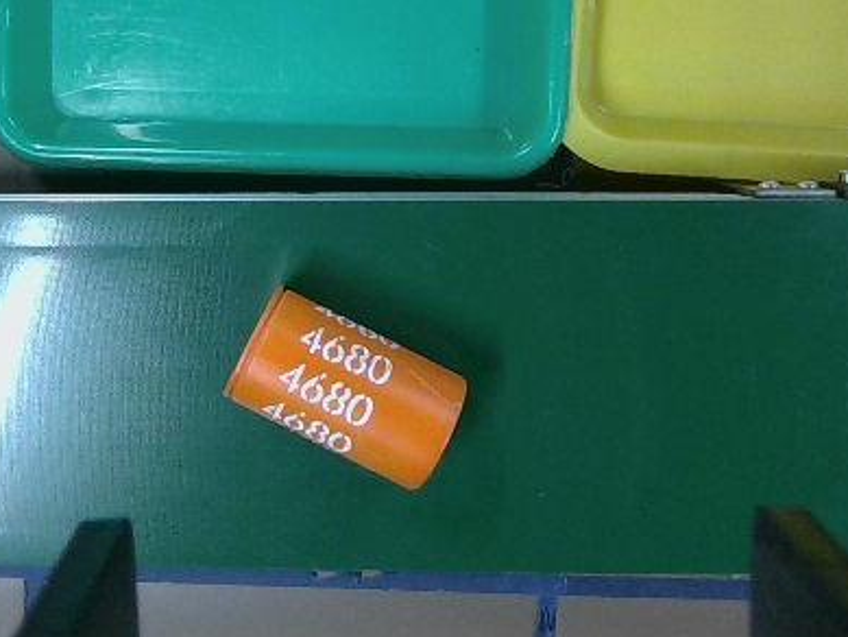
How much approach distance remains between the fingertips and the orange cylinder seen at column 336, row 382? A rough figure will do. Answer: Approximately 0.21 metres
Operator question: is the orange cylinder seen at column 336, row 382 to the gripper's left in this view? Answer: Yes
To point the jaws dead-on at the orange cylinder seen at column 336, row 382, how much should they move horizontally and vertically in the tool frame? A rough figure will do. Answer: Left by 0.02 metres, down by 0.05 metres
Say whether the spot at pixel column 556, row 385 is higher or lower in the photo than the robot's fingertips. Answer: Higher
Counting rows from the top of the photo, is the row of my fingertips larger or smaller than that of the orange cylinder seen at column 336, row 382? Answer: Larger
